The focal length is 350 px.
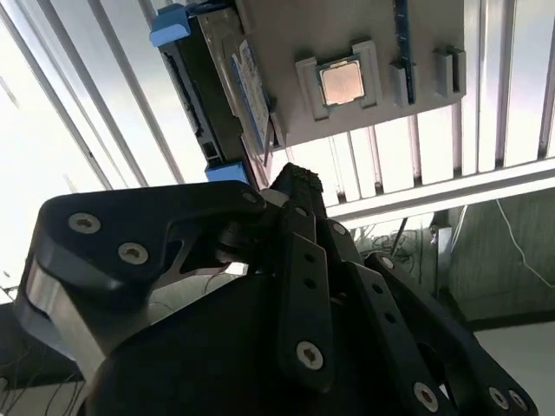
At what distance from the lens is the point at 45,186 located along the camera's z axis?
0.38 meters

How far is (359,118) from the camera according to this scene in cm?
31.2

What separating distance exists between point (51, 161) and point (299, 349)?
38.6 centimetres

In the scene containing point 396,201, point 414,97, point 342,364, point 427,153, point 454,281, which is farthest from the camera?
point 454,281

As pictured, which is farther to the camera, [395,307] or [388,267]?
[388,267]

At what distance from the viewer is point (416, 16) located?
0.27m

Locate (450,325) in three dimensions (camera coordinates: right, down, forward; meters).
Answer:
(0.049, 0.034, 0.096)

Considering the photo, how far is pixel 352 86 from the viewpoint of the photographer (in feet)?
0.94

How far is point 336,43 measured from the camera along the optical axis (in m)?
0.28

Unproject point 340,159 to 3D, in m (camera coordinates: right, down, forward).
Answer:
(0.065, -0.048, 0.346)

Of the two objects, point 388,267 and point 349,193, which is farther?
point 349,193

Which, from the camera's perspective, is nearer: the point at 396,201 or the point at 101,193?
the point at 101,193

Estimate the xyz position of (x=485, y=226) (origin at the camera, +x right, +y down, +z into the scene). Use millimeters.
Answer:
(849, 82, 1384)

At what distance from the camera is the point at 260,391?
0.06 metres

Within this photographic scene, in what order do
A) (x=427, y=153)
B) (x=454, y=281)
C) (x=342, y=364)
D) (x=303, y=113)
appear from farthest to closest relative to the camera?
(x=454, y=281), (x=427, y=153), (x=303, y=113), (x=342, y=364)

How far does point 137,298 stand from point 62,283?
1.5 centimetres

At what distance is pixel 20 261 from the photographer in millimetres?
434

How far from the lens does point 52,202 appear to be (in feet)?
0.24

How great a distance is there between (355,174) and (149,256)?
1.006 ft

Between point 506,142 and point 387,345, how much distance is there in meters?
0.34

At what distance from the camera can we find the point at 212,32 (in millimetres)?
157

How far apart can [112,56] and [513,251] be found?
1660 mm

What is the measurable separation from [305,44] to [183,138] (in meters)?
0.14
